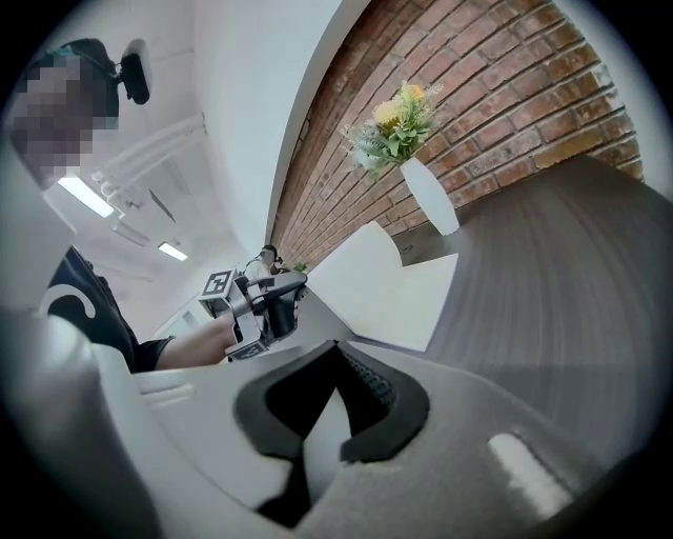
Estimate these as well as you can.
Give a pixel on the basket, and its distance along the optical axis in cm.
no basket visible

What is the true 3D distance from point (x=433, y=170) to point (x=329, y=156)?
46.8 centimetres

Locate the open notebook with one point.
(x=405, y=296)

